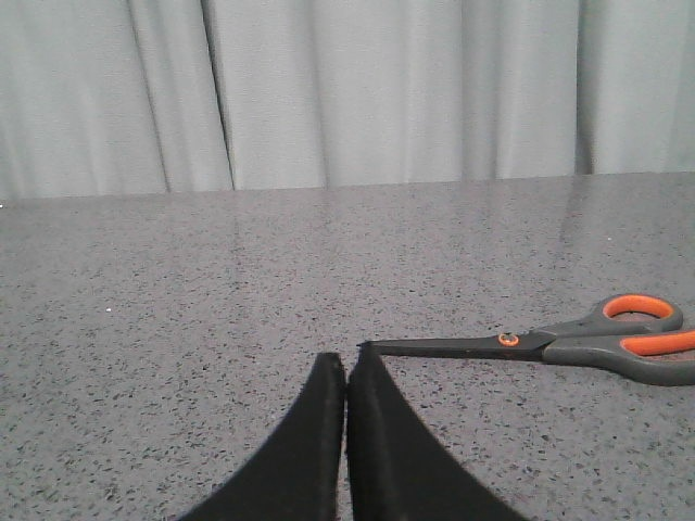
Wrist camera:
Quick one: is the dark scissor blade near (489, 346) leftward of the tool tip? No
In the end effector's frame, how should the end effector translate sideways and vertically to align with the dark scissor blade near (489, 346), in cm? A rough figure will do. 8 cm to the right; 8 cm down
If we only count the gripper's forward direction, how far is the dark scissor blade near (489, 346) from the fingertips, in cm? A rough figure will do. Approx. 15 cm
